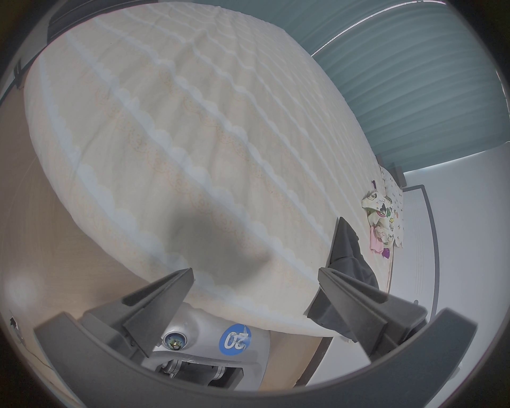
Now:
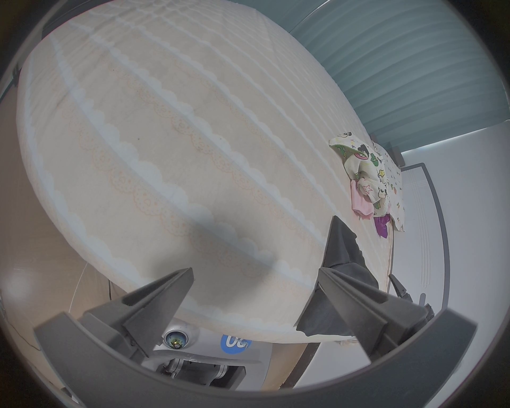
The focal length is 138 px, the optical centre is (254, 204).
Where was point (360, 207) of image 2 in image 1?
[374, 246]
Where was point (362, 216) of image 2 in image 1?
[375, 252]
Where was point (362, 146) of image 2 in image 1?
[383, 206]
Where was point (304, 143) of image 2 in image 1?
[354, 218]
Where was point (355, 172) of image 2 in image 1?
[375, 223]
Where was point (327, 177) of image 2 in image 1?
[361, 235]
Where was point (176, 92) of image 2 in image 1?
[315, 216]
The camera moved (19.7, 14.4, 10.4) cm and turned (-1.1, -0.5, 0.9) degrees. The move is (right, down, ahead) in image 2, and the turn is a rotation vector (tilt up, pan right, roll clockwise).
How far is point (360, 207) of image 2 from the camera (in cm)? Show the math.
Match in image 1: (374, 246)
Lens distortion: too large to triangulate
Depth ~ 31.9 cm
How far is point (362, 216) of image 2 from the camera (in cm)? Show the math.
Match in image 1: (375, 252)
Lens distortion: too large to triangulate
Depth ~ 33.0 cm
